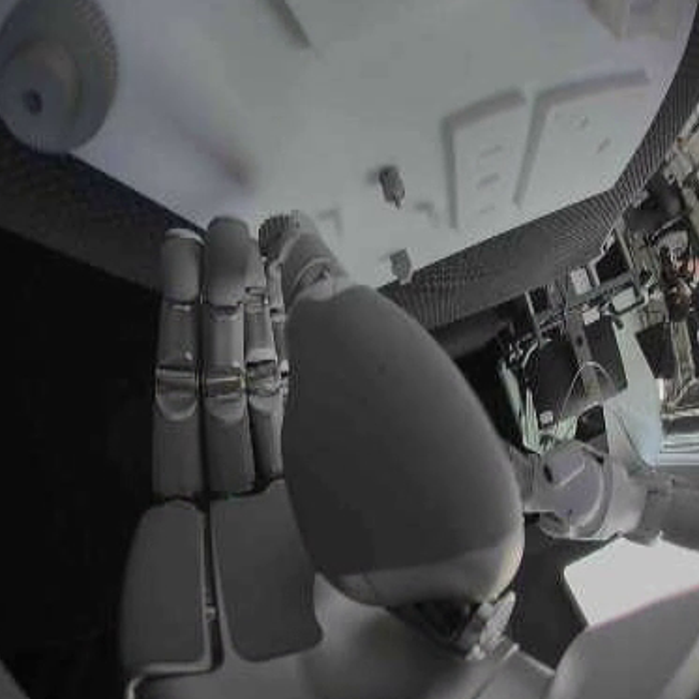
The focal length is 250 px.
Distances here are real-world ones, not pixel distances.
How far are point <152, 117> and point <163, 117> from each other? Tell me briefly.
About 5 mm.
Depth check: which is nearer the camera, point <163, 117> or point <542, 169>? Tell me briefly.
Looks like point <163, 117>.
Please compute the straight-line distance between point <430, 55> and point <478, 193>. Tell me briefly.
Best guess: 111 mm.
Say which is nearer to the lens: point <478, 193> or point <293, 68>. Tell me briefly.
Point <293, 68> sits closer.
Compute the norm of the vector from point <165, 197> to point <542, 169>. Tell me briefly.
Straight line: 277 mm.
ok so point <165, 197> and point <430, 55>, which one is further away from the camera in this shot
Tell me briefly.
That would be point <165, 197>.
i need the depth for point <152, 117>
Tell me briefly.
The camera is 70 mm from point <152, 117>.
